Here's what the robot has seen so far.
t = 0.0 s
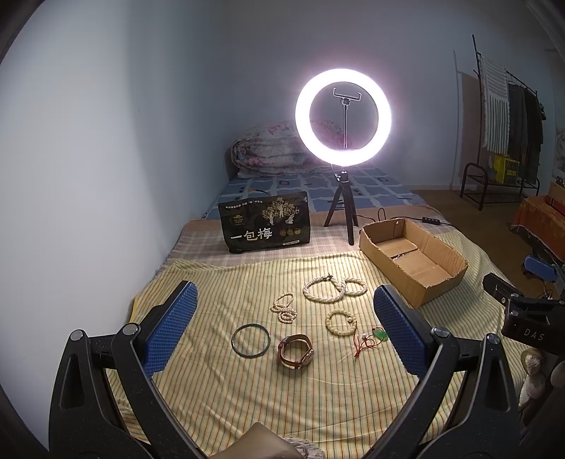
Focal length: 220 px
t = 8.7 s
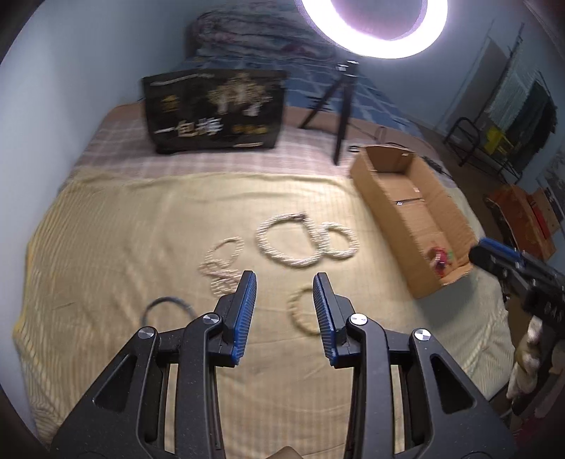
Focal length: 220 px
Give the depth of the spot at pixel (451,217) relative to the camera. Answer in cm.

32.8

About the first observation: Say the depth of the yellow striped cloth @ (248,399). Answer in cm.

24.3

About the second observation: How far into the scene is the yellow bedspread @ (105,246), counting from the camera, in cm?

21.7

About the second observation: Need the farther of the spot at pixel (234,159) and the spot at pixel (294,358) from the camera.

spot at pixel (234,159)

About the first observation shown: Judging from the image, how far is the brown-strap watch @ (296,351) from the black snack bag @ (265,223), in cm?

34.5

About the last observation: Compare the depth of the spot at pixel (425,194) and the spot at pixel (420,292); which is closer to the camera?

spot at pixel (420,292)

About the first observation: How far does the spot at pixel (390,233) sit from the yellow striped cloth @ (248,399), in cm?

54.2

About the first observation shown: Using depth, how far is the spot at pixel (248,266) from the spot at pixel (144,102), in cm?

54.3

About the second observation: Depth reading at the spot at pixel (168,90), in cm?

25.4

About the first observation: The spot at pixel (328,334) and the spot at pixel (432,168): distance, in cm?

219.3

